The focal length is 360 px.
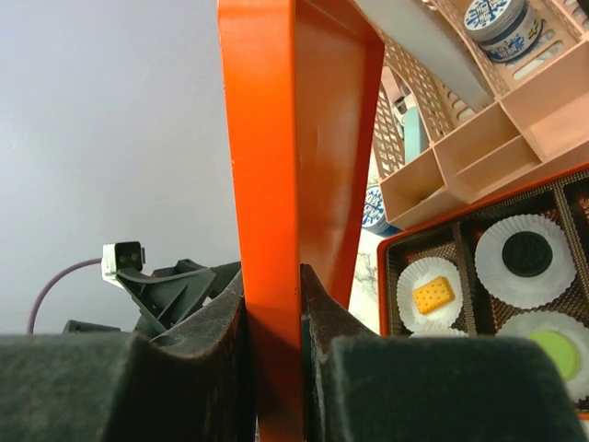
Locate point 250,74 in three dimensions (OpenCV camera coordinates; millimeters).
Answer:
(-9, -30, 72)

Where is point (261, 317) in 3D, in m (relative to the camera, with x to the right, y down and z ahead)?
(-0.009, 0.024, 0.091)

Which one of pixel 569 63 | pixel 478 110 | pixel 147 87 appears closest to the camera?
pixel 569 63

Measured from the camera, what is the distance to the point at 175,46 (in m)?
0.68

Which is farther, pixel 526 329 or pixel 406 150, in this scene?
pixel 406 150

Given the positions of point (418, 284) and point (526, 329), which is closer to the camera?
point (526, 329)

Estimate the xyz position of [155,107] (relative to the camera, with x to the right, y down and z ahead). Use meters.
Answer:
(-0.273, -0.223, 0.689)

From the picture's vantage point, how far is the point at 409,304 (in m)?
0.46

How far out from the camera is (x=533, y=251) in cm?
35.9

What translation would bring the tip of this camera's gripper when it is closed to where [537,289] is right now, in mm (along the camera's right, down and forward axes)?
(245, 46, 205)

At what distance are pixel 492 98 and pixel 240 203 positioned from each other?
0.43 metres

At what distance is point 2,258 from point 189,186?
13.72 inches

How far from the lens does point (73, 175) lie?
2.132 ft

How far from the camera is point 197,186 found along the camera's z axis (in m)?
0.76

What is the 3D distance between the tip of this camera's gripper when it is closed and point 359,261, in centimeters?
44.7

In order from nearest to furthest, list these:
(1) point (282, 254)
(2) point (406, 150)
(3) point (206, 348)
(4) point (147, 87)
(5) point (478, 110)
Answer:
1. (3) point (206, 348)
2. (1) point (282, 254)
3. (5) point (478, 110)
4. (2) point (406, 150)
5. (4) point (147, 87)

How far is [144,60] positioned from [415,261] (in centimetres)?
59.5

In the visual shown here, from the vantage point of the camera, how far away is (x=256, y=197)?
8.3 centimetres

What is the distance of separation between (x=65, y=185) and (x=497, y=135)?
690mm

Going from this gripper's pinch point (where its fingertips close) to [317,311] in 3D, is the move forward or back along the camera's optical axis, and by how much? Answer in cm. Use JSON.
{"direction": "back", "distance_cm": 5.9}

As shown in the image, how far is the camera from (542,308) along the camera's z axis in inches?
13.39

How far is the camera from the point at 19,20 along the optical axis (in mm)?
568

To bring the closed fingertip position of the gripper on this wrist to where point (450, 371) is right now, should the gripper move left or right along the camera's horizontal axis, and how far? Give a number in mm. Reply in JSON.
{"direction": "right", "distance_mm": 19}

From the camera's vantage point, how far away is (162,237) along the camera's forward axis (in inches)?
29.51

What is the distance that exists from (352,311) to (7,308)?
619mm

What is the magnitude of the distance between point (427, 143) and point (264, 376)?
1.529 feet

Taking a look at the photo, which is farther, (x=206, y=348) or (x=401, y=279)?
(x=401, y=279)
